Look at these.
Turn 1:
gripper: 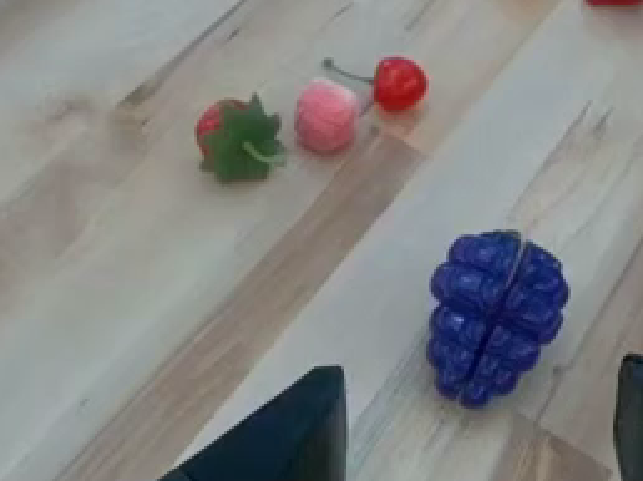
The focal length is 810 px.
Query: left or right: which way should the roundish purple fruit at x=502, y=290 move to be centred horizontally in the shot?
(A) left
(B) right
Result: (A) left
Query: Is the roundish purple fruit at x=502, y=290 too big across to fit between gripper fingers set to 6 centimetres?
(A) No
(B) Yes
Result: (A) No
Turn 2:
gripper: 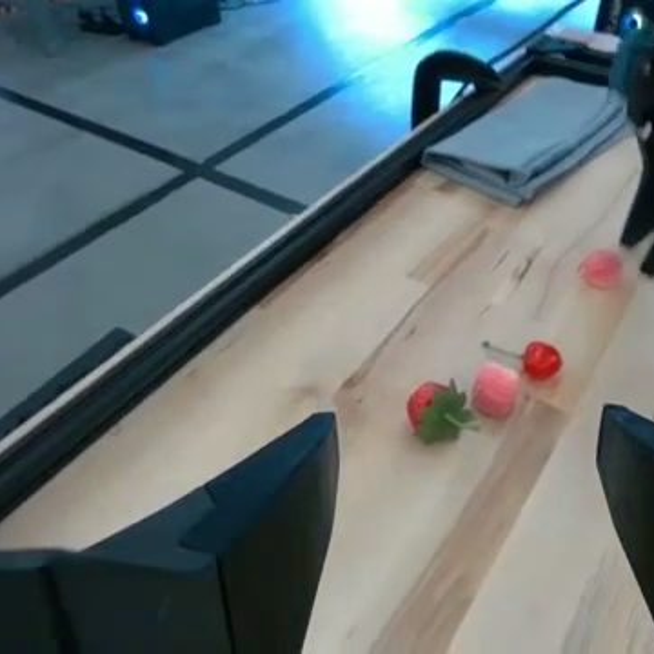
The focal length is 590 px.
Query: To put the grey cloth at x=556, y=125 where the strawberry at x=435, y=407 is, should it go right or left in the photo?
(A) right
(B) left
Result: (B) left
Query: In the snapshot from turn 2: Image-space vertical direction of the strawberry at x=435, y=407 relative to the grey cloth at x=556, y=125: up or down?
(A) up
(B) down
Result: (B) down
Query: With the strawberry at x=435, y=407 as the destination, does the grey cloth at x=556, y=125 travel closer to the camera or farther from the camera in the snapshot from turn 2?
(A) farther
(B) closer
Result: (B) closer
